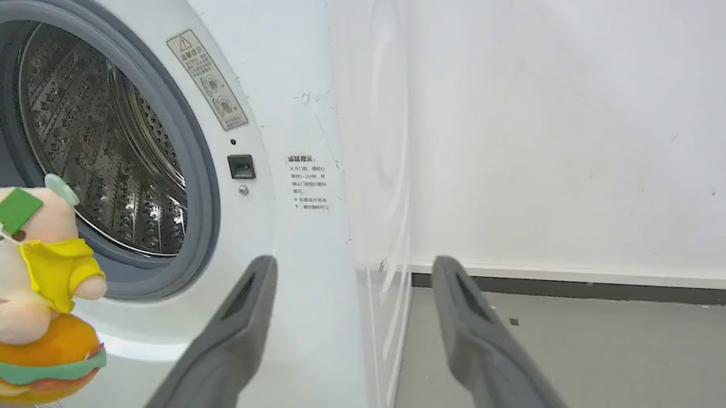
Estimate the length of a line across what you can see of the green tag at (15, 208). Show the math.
Actual size ≈ 2.7 cm
Edge pixels: (1, 223), (31, 194)
Apparent size = sqrt((31 - 1)^2 + (223 - 194)^2) = 42 px
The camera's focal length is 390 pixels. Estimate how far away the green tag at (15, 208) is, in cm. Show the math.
Depth = focal length * actual size / apparent size = 390 * 2.7 / 42 = 25.1 cm
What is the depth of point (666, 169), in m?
0.70
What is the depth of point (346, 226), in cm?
32.8
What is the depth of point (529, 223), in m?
0.82
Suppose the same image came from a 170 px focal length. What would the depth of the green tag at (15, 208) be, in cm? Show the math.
Depth = focal length * actual size / apparent size = 170 * 2.7 / 42 = 10.9 cm
